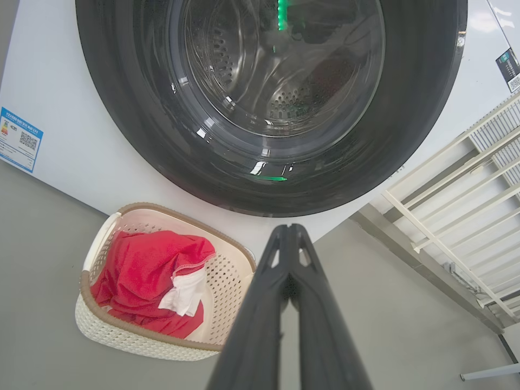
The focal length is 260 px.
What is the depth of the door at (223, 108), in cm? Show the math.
Physical size ~ 47.5 cm
Edges: (106, 108), (442, 108)
Apparent size = 442 - 106 = 336 px
Depth = focal length * physical size / apparent size = 260 * 47.5 / 336 = 36.8 cm
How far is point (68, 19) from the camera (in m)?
0.33
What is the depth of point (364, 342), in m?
0.88
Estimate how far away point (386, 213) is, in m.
1.85
